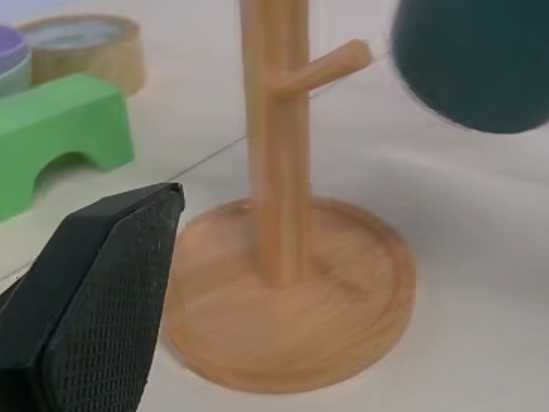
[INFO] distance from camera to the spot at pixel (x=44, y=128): 354 millimeters
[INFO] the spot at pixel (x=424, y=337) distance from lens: 265 millimeters
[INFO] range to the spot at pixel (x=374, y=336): 259 millimeters
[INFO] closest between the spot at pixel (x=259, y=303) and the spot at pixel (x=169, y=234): the spot at pixel (x=169, y=234)
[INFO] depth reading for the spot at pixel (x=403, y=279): 284 millimeters
